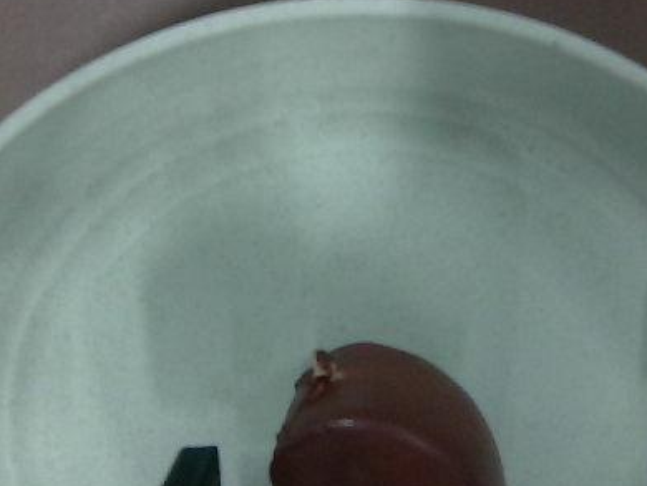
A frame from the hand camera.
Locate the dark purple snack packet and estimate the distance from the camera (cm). This photo doesn't show any dark purple snack packet.
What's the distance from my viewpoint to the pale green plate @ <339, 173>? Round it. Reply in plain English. About 16 centimeters.
